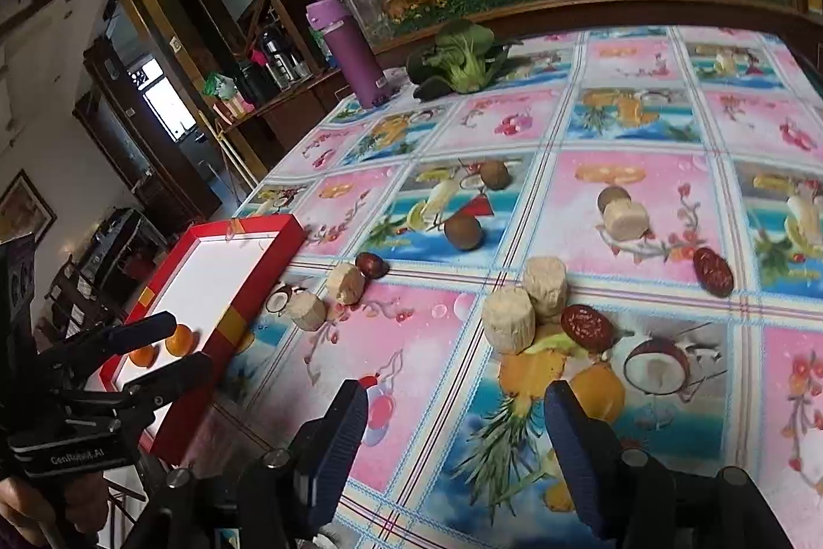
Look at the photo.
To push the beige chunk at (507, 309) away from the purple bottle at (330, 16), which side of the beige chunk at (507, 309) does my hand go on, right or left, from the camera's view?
left

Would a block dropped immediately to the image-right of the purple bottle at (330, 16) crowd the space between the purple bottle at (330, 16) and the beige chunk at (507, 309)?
yes

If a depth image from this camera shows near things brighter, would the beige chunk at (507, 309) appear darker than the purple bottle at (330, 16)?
no

